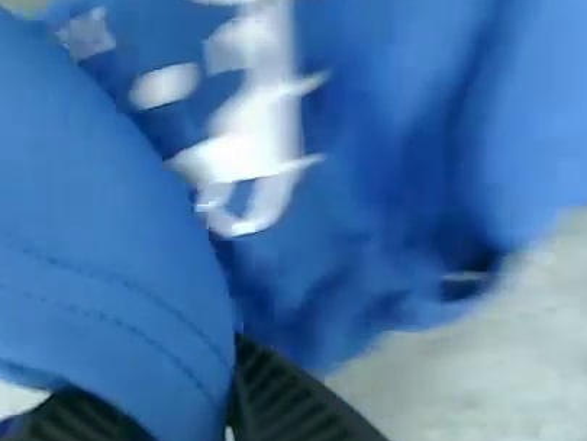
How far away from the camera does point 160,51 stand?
16.0 centimetres

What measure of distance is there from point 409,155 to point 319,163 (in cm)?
2.5

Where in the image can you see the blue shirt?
(60,245)

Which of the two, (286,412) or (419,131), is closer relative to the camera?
(286,412)

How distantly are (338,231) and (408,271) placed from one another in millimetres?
24

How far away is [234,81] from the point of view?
165 millimetres

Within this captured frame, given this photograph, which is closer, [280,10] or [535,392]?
[280,10]

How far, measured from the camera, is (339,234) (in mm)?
182

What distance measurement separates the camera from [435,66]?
0.566 feet

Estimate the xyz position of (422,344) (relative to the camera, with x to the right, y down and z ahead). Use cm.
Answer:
(4.3, 4.2, 22.6)

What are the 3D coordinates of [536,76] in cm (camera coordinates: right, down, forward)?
(6.1, -3.6, 17.3)

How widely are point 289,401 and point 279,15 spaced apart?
0.319 feet

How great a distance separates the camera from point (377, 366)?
227 mm

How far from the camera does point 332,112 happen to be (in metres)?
0.17

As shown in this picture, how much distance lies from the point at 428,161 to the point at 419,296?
0.126 ft

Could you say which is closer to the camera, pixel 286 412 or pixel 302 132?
pixel 286 412

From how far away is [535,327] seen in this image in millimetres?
228

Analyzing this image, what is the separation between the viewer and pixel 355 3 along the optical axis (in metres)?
0.17
